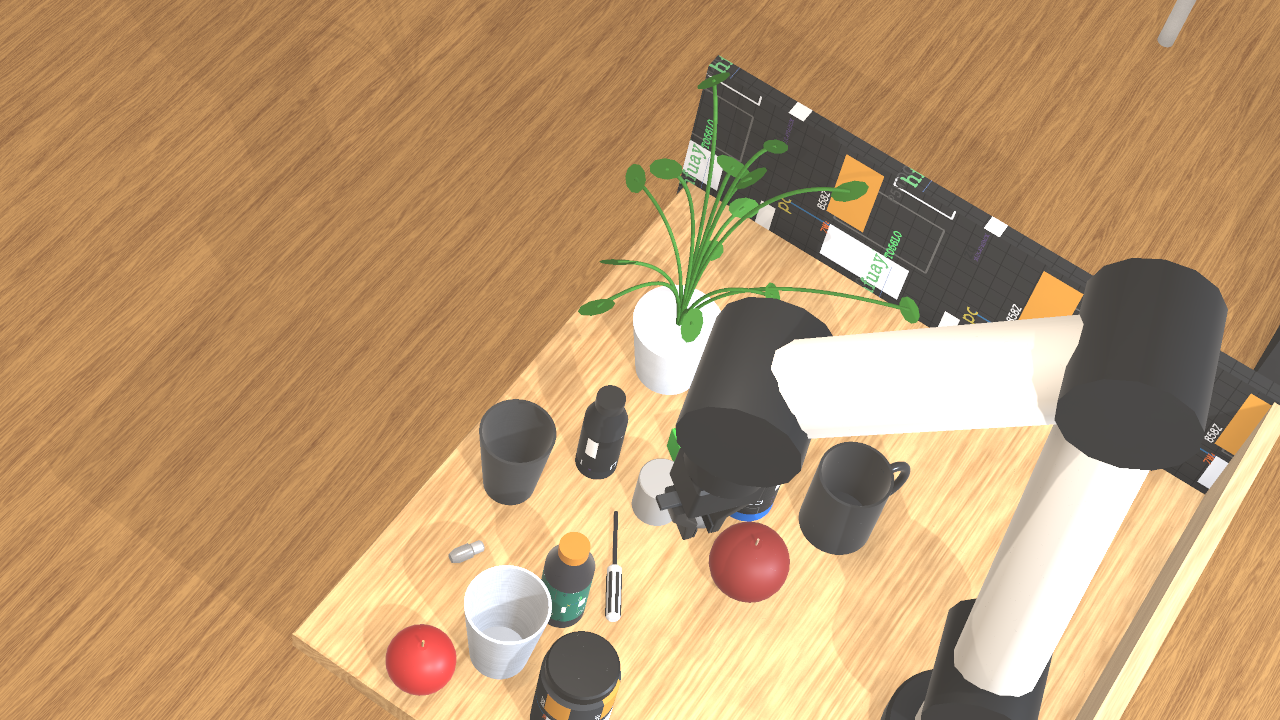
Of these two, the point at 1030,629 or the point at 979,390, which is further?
the point at 1030,629

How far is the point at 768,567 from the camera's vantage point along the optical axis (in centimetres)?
200.8

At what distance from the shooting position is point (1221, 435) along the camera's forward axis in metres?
2.133

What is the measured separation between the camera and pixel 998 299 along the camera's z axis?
2.187 meters

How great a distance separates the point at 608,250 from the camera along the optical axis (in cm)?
304.5

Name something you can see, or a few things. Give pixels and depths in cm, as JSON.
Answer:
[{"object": "jar", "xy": [577, 679], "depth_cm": 184.5}, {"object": "bottle", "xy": [602, 434], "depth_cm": 204.2}]

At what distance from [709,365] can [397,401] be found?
4.313ft

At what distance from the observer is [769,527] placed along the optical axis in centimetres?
204.1

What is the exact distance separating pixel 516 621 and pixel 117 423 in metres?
0.991

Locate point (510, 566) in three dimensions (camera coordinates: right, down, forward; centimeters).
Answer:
(-12.3, 19.7, 192.8)

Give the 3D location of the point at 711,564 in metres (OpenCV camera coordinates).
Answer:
(0.072, 0.205, 2.031)

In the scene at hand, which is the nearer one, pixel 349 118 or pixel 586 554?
pixel 586 554

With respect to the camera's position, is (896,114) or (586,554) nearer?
(586,554)

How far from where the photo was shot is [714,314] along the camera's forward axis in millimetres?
2144

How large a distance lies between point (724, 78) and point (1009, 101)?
58.44 inches

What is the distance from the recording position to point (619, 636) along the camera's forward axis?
2.020 metres

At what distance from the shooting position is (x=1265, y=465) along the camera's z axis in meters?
2.996

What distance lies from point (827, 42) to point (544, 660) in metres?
1.725
